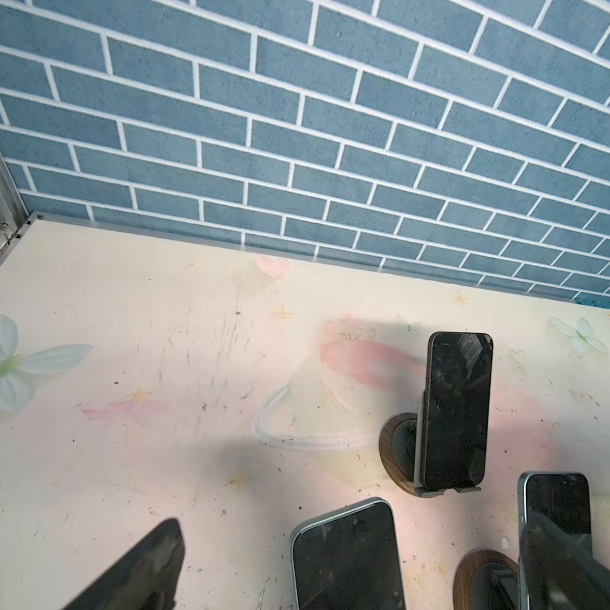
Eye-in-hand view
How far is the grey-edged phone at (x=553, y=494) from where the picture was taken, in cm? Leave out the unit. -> 27.8
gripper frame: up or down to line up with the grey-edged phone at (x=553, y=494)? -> down
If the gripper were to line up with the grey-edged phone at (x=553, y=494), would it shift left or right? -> right
